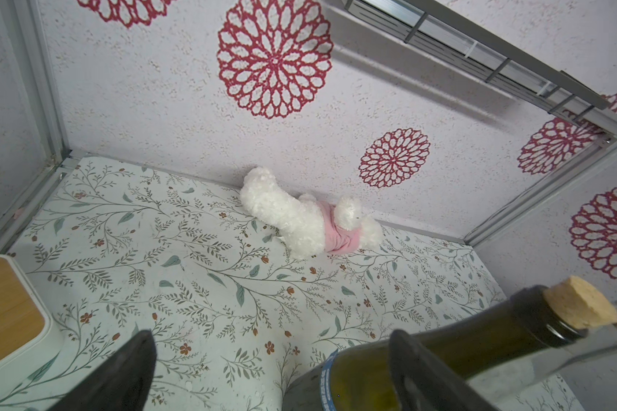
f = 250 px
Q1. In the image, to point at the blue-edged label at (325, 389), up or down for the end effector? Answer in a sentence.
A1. Go down to aim at the blue-edged label at (325, 389).

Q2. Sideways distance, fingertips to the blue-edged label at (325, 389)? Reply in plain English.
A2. 52 millimetres to the right to line up with the blue-edged label at (325, 389).

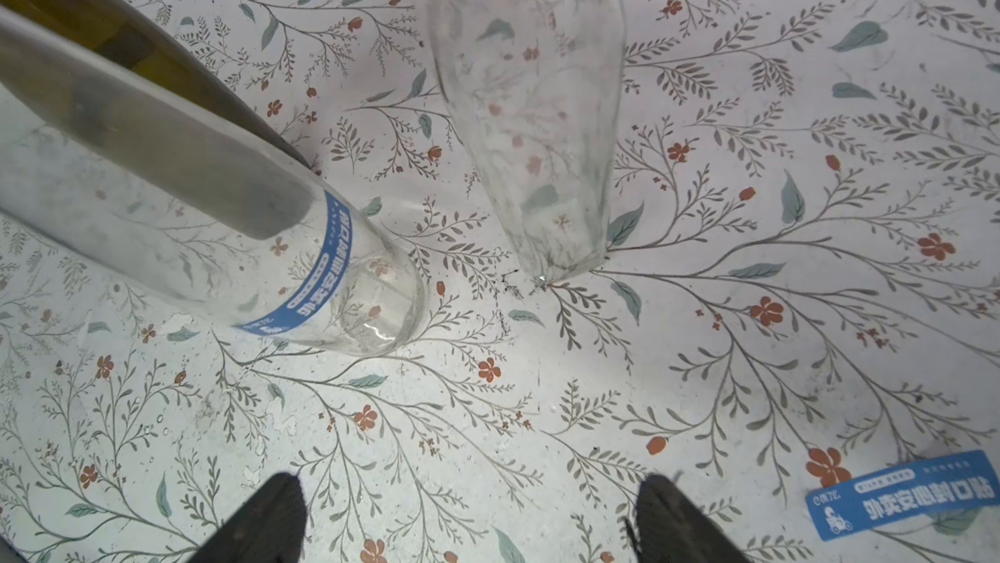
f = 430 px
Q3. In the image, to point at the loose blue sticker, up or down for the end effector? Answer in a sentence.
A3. Go down to aim at the loose blue sticker.

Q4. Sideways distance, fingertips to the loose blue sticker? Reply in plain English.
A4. 209 millimetres to the right to line up with the loose blue sticker.

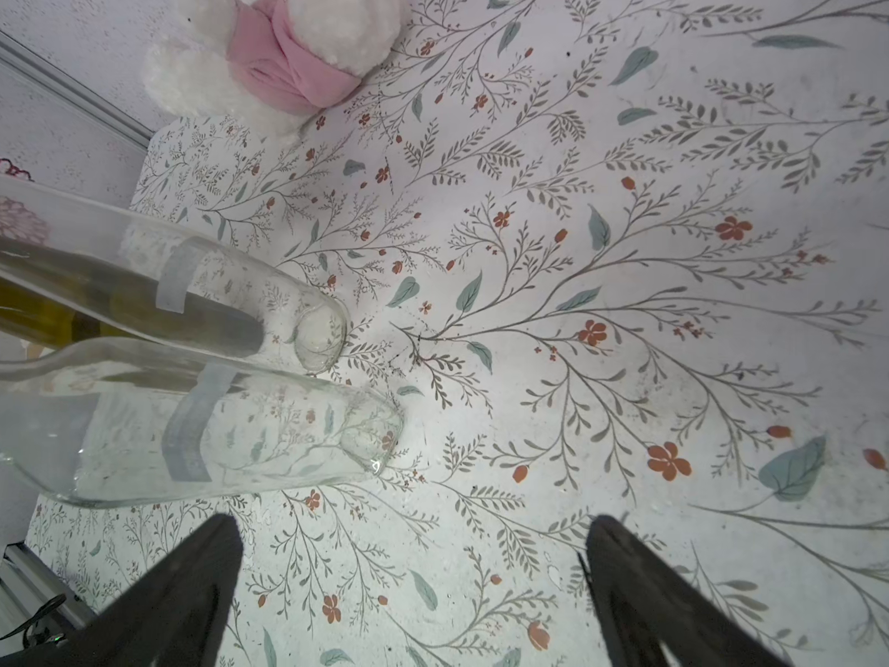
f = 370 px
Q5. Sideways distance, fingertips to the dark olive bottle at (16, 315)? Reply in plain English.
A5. 283 millimetres to the left to line up with the dark olive bottle at (16, 315).

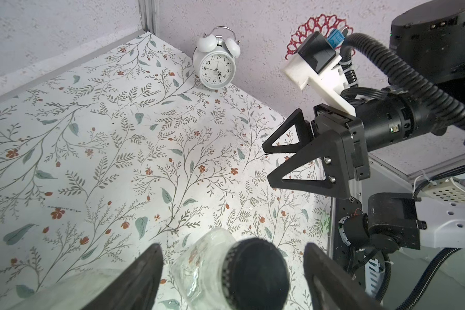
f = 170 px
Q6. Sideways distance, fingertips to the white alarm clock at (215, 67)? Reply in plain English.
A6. 53 millimetres to the left to line up with the white alarm clock at (215, 67).

